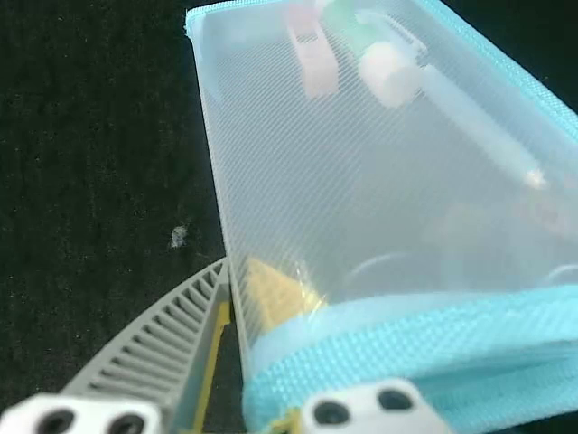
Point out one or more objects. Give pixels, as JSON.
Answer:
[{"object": "pouch", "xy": [379, 181]}]

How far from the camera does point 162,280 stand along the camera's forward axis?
260mm

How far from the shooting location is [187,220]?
265mm

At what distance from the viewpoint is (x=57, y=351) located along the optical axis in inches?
10.14

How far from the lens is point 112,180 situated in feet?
0.884

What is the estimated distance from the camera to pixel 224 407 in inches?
9.46

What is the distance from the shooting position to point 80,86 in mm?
280

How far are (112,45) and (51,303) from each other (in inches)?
6.91

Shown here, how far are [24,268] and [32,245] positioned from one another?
0.015 metres

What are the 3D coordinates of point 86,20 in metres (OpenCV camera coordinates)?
(-0.133, -0.131, 0.286)

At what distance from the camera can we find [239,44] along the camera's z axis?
0.783 ft

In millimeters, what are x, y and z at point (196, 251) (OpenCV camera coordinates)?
(-52, 27, 261)

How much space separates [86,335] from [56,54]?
0.190 metres

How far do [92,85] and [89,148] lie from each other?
0.145 ft

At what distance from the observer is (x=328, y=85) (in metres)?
0.213
